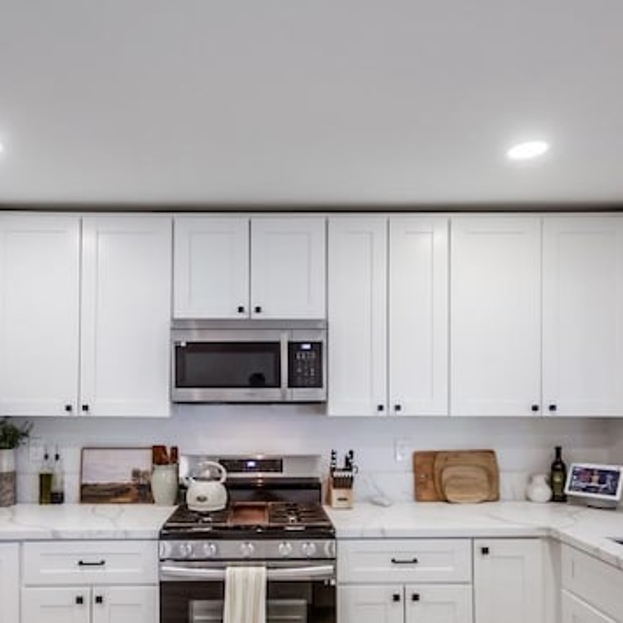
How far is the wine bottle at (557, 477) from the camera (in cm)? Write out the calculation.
Opposite edges: (557, 445), (557, 502)
True span: about 30.0 cm
Span in the image = 502 - 445 = 57 px
Focal length: about 580 px
Distance from the camera = focal length * true span / span in the image = 580 * 30.0 / 57 = 305.3 cm
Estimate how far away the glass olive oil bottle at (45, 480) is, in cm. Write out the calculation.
Opposite edges: (46, 450), (45, 505)
True span: about 28.7 cm
Span in the image = sqrt((46 - 45)^2 + (505 - 450)^2) = 55 px
Distance from the camera = focal length * true span / span in the image = 580 * 28.7 / 55 = 302.7 cm
